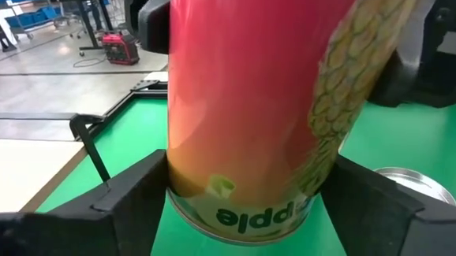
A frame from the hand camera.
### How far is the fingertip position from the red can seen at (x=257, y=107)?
Around 5.2 cm, I'd say.

